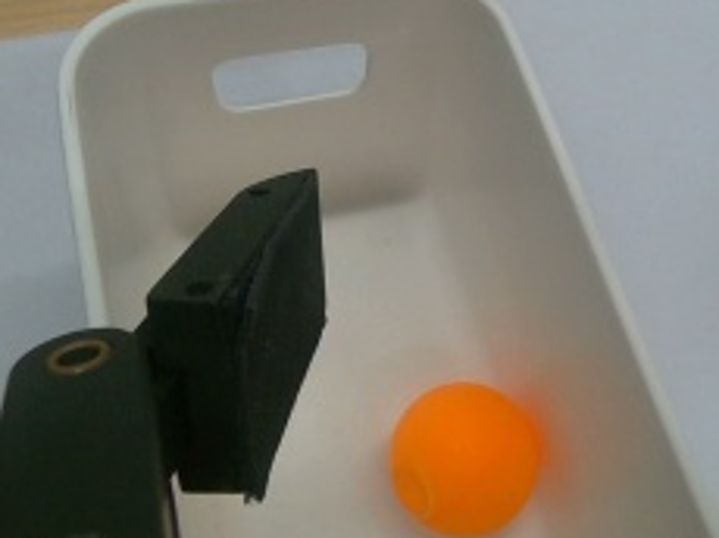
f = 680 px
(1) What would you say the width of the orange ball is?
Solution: roughly 41 mm
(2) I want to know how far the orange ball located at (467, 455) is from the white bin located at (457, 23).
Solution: roughly 113 mm
